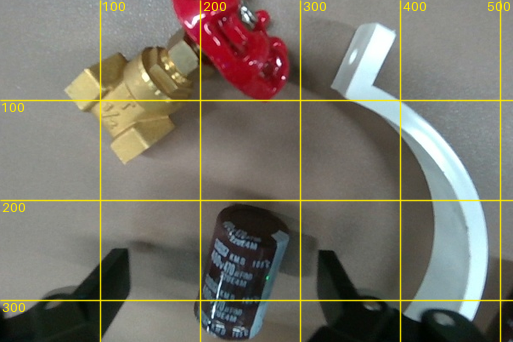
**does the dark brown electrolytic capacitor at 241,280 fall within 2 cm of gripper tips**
no

